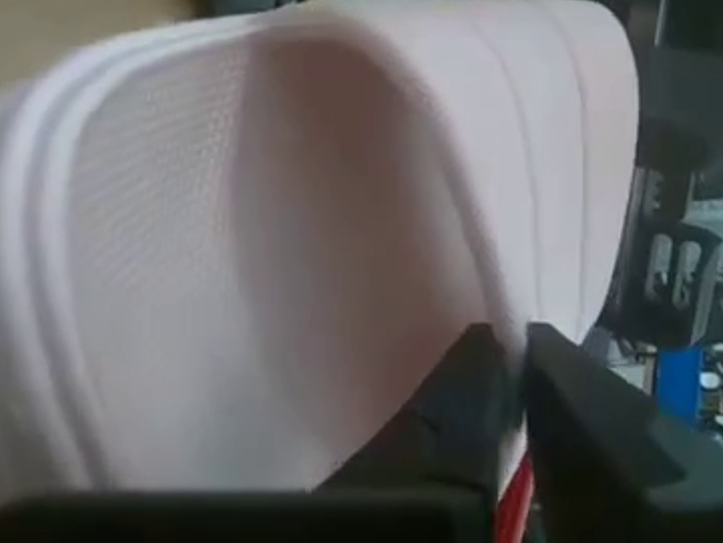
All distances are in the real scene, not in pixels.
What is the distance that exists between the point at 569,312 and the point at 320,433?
0.055m

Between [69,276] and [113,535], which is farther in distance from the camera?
[69,276]

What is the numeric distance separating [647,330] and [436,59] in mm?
135

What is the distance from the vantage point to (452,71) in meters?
0.102

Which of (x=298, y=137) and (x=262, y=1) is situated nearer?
(x=298, y=137)

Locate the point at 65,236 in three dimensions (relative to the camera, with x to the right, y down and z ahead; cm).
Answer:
(-4.1, -0.5, 9.6)

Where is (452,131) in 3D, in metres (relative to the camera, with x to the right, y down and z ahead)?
(0.015, -0.022, 0.100)

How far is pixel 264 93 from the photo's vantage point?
11.1 cm

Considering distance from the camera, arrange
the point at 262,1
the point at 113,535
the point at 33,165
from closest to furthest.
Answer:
the point at 113,535 → the point at 33,165 → the point at 262,1

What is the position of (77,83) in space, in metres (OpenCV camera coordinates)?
(-0.041, -0.027, 0.098)

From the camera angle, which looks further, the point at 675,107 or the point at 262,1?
the point at 262,1

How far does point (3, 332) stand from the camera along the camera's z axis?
93mm

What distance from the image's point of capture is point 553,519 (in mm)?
82

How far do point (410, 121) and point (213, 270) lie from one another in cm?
4.2

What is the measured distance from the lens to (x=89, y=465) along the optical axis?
0.097 metres

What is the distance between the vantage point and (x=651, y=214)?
19.1 cm

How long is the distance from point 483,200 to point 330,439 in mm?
57

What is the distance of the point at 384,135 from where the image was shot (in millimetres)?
109

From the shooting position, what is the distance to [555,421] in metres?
0.079

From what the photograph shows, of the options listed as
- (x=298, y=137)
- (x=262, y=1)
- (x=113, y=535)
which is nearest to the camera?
(x=113, y=535)

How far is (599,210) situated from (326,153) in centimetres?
6.3

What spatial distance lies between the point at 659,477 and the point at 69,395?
7.8cm

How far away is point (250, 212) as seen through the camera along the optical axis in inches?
4.63
